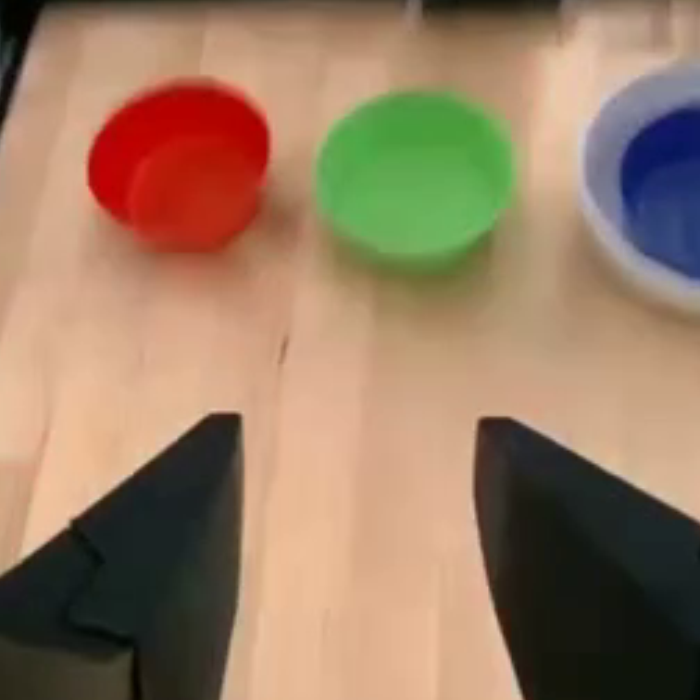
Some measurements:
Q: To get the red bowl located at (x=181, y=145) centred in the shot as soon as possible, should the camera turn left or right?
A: left
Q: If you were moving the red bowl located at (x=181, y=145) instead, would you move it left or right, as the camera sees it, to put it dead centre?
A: right
